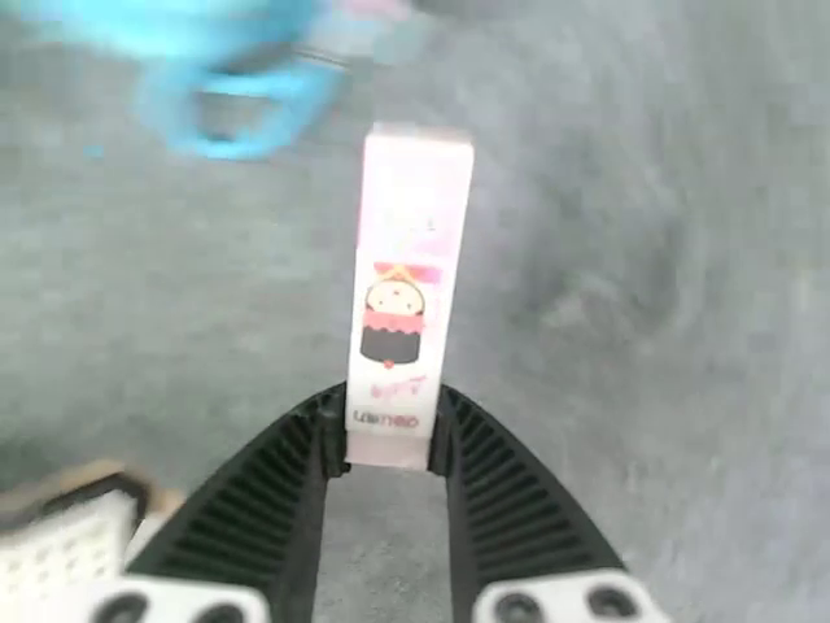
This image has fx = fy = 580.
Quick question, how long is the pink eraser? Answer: 0.070 metres
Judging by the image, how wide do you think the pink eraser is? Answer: 0.019 metres
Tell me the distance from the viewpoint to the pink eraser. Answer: 0.102 metres
